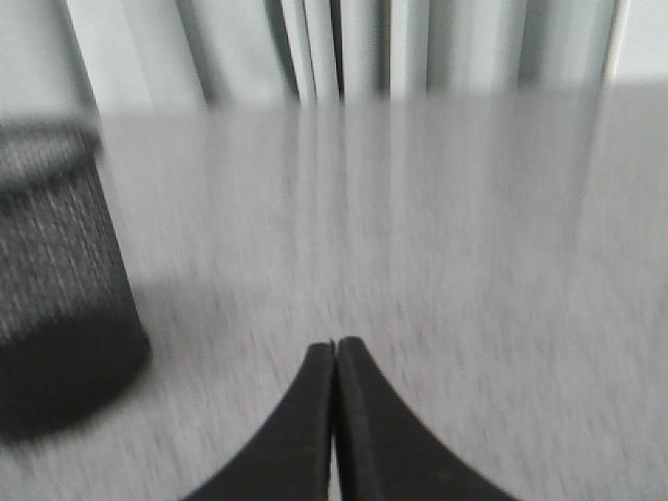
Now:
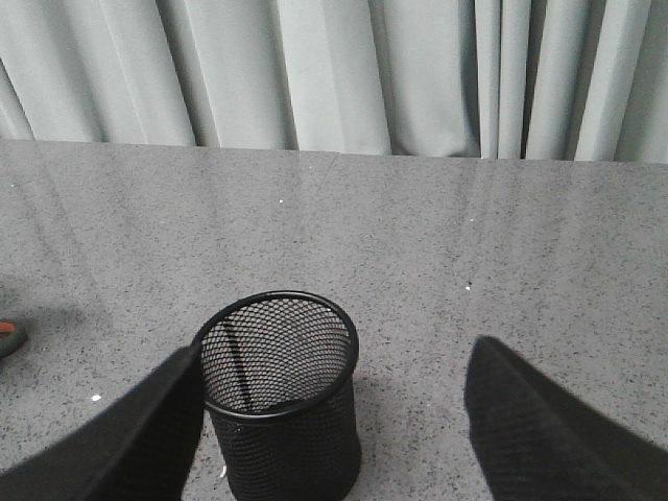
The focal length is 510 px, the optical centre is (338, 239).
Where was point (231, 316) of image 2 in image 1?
out of view
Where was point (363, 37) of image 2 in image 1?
out of view
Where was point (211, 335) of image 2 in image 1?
out of view
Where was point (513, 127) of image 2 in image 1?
[327, 71]
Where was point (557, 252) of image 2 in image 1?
[377, 156]
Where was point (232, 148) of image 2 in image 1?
[11, 113]
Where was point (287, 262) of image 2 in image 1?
hidden
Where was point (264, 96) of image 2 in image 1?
[45, 46]
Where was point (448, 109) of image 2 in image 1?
[261, 56]
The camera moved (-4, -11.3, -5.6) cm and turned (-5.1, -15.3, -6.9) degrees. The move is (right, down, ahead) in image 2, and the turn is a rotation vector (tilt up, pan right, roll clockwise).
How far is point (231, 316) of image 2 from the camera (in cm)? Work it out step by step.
Same point in image 1: out of view, so can't triangulate
Estimated depth ≈ 29.5 cm
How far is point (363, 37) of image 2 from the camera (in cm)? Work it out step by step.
Same point in image 1: out of view, so can't triangulate
Estimated depth ≈ 61.4 cm
